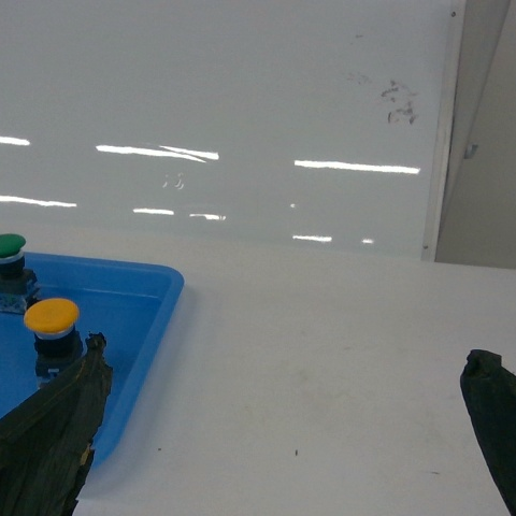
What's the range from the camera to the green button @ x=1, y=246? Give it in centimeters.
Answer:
40.4 cm.
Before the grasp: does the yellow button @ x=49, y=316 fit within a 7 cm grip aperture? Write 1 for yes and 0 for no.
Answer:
1
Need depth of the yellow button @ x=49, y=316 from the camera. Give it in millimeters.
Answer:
324 mm.
